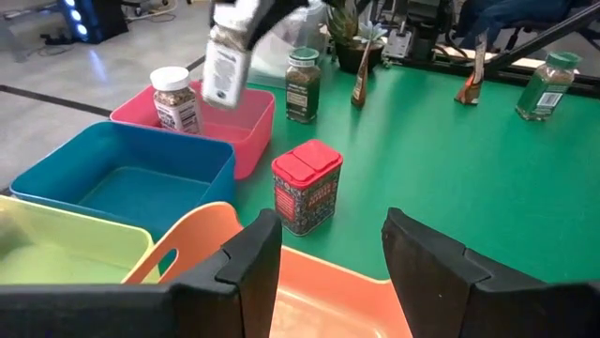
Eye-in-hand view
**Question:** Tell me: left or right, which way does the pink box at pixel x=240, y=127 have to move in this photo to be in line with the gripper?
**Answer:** Right.

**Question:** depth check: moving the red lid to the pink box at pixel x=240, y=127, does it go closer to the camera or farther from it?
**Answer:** Farther.

